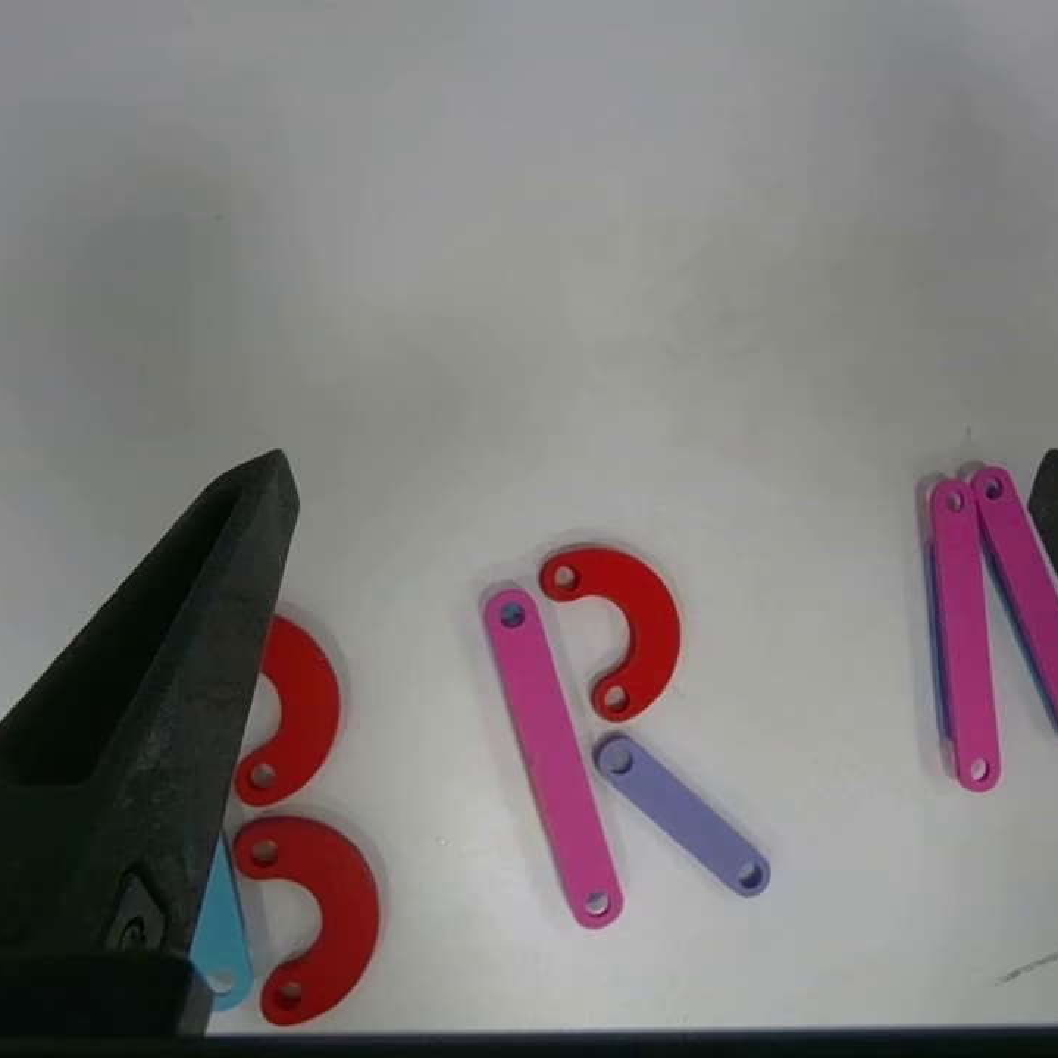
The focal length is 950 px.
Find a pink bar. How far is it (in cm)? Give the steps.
Position in the image: (512, 622)
Opposite edges: (503, 589), (603, 926)
Size in the image = sqrt((603 - 503)^2 + (926 - 589)^2) = 352 px
Real size ≈ 13.3 cm
Distance = focal length * real size / size in the image = 950 * 13.3 / 352 = 35.9 cm
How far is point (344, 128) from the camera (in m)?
0.36
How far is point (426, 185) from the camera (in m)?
0.37
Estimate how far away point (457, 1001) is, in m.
0.35
